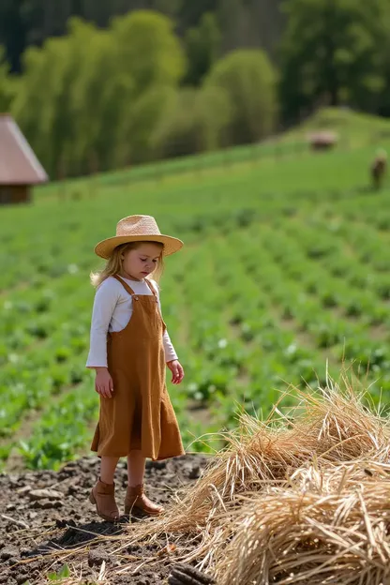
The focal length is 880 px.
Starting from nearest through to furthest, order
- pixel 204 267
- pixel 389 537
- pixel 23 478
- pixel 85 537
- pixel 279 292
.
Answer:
pixel 389 537 < pixel 85 537 < pixel 23 478 < pixel 279 292 < pixel 204 267

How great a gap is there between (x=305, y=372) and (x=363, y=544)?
6692mm

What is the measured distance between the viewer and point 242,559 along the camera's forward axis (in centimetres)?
361

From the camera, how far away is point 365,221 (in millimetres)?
26203

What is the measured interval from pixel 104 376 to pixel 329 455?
1349 millimetres

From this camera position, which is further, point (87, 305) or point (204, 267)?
point (204, 267)

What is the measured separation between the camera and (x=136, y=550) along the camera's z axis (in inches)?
178

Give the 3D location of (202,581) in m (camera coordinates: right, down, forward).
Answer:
(0.03, 1.26, 3.81)

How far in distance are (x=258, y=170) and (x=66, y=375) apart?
134 ft

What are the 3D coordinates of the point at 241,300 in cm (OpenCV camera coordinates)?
(86, 15, 1620)

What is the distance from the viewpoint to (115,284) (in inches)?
205

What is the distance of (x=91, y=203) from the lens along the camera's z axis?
39.9 metres

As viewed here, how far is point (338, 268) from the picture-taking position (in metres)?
18.7

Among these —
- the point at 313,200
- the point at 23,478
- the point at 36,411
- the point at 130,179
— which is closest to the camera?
the point at 23,478

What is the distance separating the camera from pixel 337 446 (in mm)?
4695

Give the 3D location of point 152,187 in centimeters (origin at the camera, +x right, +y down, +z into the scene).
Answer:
(-242, -592, 4956)

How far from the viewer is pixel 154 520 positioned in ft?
15.8

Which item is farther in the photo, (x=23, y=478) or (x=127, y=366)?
(x=23, y=478)

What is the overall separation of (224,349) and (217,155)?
52.6m

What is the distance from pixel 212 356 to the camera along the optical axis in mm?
12062

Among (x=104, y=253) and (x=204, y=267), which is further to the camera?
(x=204, y=267)

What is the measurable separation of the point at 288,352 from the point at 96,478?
17.8 feet

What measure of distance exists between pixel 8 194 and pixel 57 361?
36.6 m
